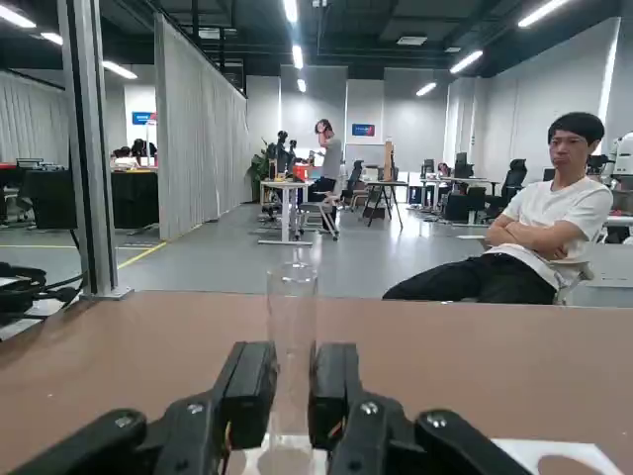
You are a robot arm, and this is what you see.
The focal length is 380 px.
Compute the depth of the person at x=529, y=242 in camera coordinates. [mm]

1525

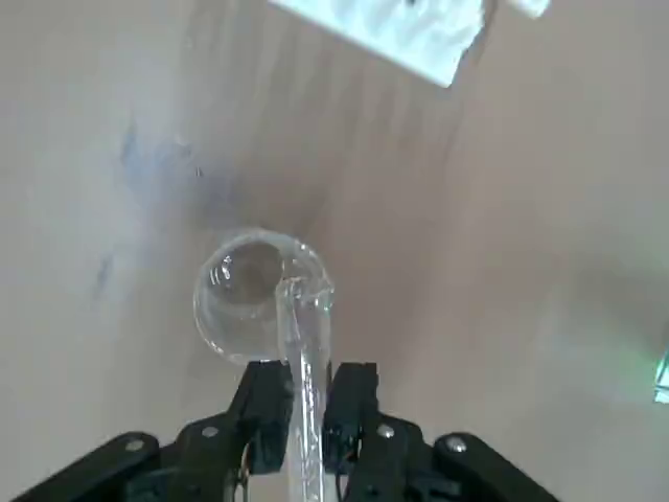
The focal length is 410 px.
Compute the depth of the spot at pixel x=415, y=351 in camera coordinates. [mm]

382

